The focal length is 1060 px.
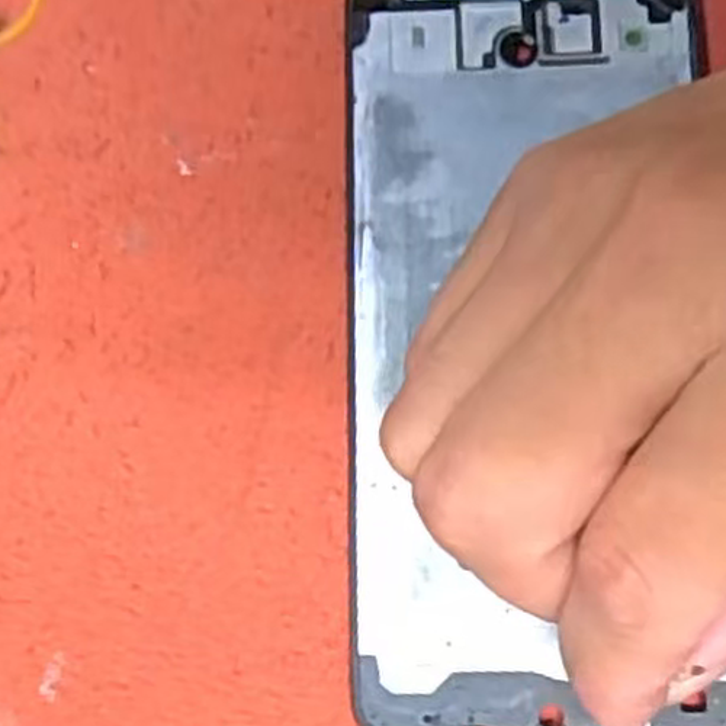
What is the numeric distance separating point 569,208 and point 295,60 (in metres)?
0.09

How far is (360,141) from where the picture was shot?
22.2 centimetres

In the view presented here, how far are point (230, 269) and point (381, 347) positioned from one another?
3.7 centimetres

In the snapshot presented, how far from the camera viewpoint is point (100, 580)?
20.4cm

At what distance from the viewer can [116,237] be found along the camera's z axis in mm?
224

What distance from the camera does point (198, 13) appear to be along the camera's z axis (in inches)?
9.34

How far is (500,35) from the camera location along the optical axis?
227mm

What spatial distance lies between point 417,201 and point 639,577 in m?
0.10

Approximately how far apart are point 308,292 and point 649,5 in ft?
0.30

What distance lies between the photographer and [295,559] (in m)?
0.20

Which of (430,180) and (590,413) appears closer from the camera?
(590,413)

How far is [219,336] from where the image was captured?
0.22m

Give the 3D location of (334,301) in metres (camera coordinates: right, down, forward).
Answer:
(-0.006, -0.012, 0.217)

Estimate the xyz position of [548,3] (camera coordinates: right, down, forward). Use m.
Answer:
(0.039, -0.075, 0.229)

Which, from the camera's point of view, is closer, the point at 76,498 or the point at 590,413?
the point at 590,413

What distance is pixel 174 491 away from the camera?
20.8 centimetres

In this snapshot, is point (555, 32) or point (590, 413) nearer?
point (590, 413)

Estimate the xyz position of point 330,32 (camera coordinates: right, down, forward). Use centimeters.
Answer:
(-0.7, -7.1, 23.5)

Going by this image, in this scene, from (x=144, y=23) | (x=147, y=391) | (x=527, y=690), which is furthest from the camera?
(x=144, y=23)

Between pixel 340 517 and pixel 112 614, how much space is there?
0.156 feet

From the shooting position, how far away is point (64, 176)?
0.750ft

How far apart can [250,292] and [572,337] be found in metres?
0.09

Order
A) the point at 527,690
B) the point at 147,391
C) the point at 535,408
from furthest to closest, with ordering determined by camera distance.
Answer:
1. the point at 147,391
2. the point at 527,690
3. the point at 535,408
